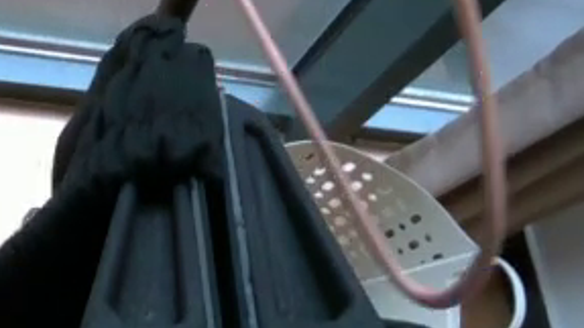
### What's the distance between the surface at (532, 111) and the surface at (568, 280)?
The distance is about 0.534 m.

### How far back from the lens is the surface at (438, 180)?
1.265 m from the camera.

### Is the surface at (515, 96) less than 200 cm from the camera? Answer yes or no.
yes

